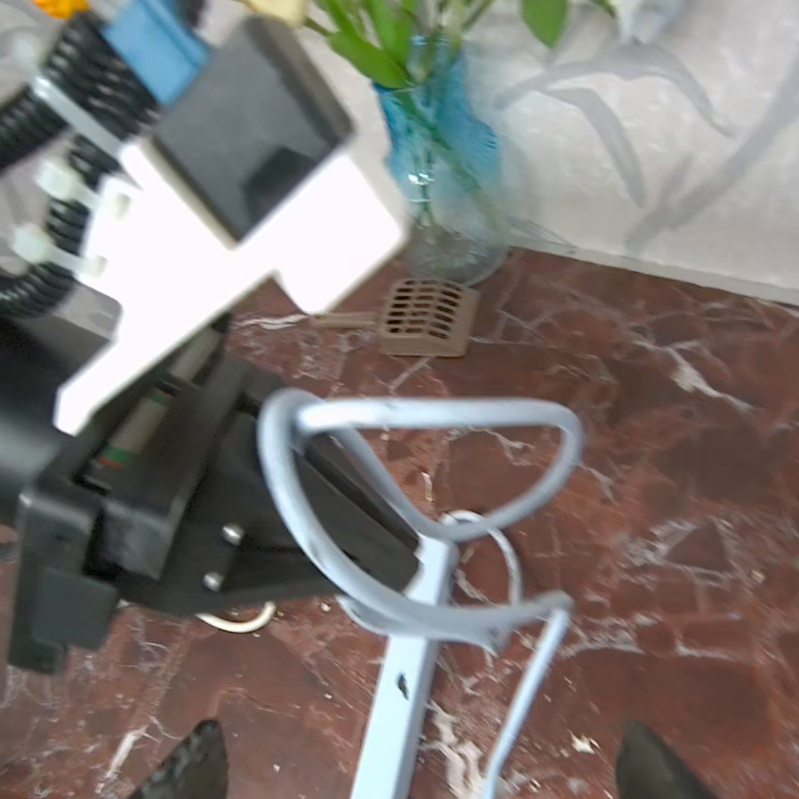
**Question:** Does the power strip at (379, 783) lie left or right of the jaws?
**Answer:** Pretty sure it's left.

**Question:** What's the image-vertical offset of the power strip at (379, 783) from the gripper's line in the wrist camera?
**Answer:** Approximately 25.0 cm down.

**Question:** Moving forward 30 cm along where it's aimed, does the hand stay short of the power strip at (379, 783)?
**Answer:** nope

